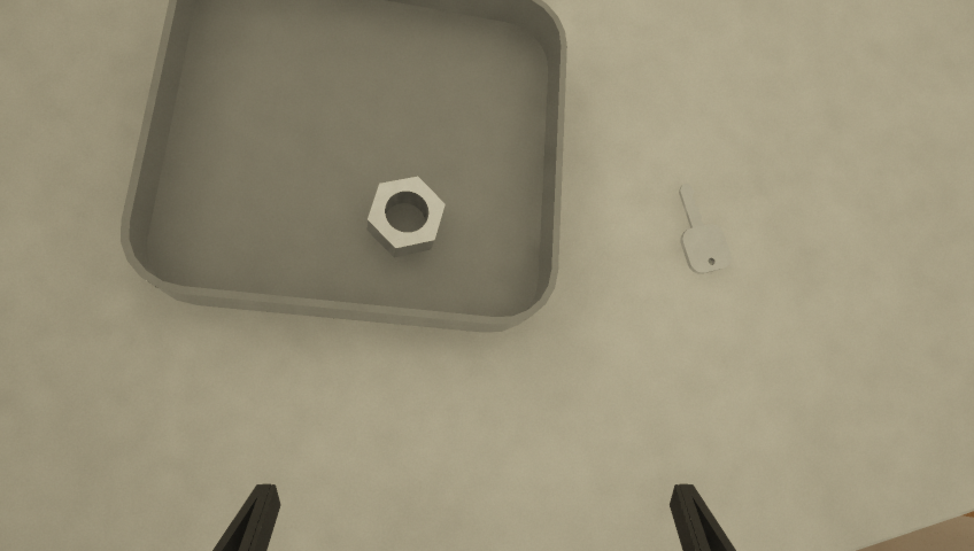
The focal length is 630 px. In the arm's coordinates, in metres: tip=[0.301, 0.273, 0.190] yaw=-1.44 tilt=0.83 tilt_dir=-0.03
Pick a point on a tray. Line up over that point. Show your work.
Tray: pixel (318, 140)
Going straight down, the gripper lands at: (415, 457)
Error right in the image ≈ -0.053 m
Error up in the image ≈ 0.151 m
Image right, in the arm's axes = (cos(yaw), sin(yaw)) = (cos(-1.44), sin(-1.44)) = (0.130, -0.991)
Image up, in the arm's axes = (-sin(yaw), cos(yaw)) = (0.991, 0.130)
Move = error right · image right + error up · image up = -0.053 · (0.130, -0.991) + 0.151 · (0.991, 0.130) = (0.143, 0.072) m
Goal = tip + move = (0.301, 0.273) + (0.143, 0.072) = (0.444, 0.345) m
Distance to move = √(0.143² + 0.072²) = 0.160 m
Already lined up (within 0.02 m)? 0.160 ≥ 0.02, so no
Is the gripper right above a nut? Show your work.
Nut: pixel (410, 196)
Going straight down, the gripper lands at: (415, 457)
Error right in the image ≈ -0.007 m
Error up in the image ≈ 0.121 m
Image right, in the arm's axes = (cos(yaw), sin(yaw)) = (cos(-1.44), sin(-1.44)) = (0.130, -0.991)
Image up, in the arm's axes = (-sin(yaw), cos(yaw)) = (0.991, 0.130)
Move = error right · image right + error up · image up = -0.007 · (0.130, -0.991) + 0.121 · (0.991, 0.130) = (0.119, 0.023) m
Goal = tip + move = (0.301, 0.273) + (0.119, 0.023) = (0.420, 0.296) m
Distance to move = √(0.119² + 0.023²) = 0.121 m
Lined up (within 0.02 m)? 0.121 ≥ 0.02, so no
